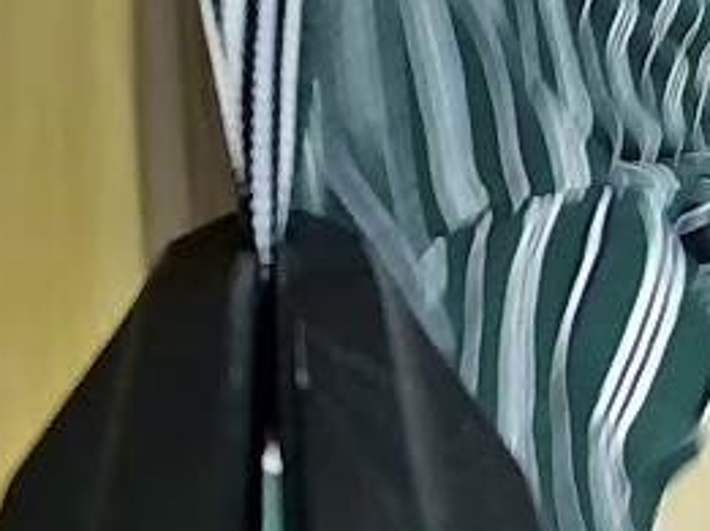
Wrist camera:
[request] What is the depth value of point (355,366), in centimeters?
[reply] Around 6.8 cm.
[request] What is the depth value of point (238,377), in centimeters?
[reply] Approximately 6.7 cm.
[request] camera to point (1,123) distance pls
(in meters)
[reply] I'd estimate 0.122 m.
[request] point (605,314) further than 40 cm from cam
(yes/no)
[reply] no
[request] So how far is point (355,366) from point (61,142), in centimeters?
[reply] Around 8.3 cm, point to point.
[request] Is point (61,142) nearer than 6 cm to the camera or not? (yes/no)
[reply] no
